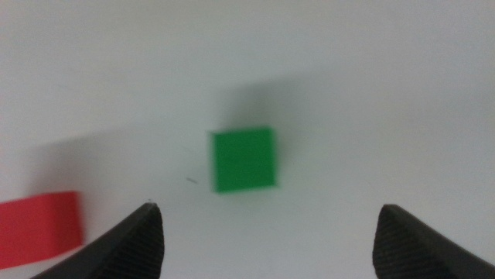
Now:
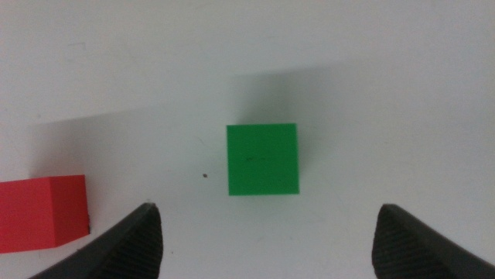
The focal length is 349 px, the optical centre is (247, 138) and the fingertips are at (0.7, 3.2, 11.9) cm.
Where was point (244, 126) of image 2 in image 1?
[226, 133]
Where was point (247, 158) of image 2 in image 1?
[229, 160]
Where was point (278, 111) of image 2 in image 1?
[256, 117]
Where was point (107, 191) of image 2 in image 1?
[98, 204]
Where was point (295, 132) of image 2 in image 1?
[273, 136]
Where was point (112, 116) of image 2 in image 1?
[102, 134]
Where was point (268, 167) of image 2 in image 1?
[249, 166]
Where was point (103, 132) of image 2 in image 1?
[92, 149]
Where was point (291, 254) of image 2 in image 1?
[275, 244]
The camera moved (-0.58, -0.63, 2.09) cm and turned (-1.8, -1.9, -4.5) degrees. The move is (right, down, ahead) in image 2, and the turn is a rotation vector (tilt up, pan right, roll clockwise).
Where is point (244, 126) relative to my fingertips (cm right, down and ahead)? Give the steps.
Match in image 1: (226, 133)
Lens distortion: small
Without the rotation = (226, 133) rotated by (1.8, 1.9, 4.5) degrees = (238, 121)
Disparity in x = 238 - 244 = -6 px, too small to triangulate
Depth by eye ≈ 24.6 cm
Right of the camera = (x - centre x) × depth / focal length = (244 - 247) × 24.6 / 349 = -0.2 cm
Down from the camera = (y - centre y) × depth / focal length = (126 - 138) × 24.6 / 349 = -0.8 cm
Offset = (right, down, depth) - fingertips = (-0.2, -0.8, 24.6) - (0.7, 3.2, 11.9) = (-0.9, -4.0, 12.7) cm
Would closing now pinch that exact spot? no
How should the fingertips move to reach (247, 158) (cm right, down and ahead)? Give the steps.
Match in image 1: (229, 160)
Lens distortion: small
Without the rotation = (229, 160) rotated by (1.8, 1.9, 4.5) degrees = (239, 148)
Disparity in y = 148 - 158 = -10 px
Pixels from centre = 148 - 138 = 10 px
Depth = (focal length × move down - pixels from centre × move ahead) / disparity = (349 × (-0.63) - 10 × 2.09) / (-10) = (-219.87 - 20.9) / (-10) = -240.77 / (-10) = 24.1 cm
Right of the camera = (x - centre x) × depth / focal length = (247 - 247) × 24.1 / 349 = 0.0 cm
Down from the camera = (y - centre y) × depth / focal length = (158 - 138) × 24.1 / 349 = 1.4 cm
Offset = (right, down, depth) - fingertips = (0.0, 1.4, 24.1) - (0.7, 3.2, 11.9) = (-0.7, -1.8, 12.2) cm
Would closing now pinch that exact spot? no
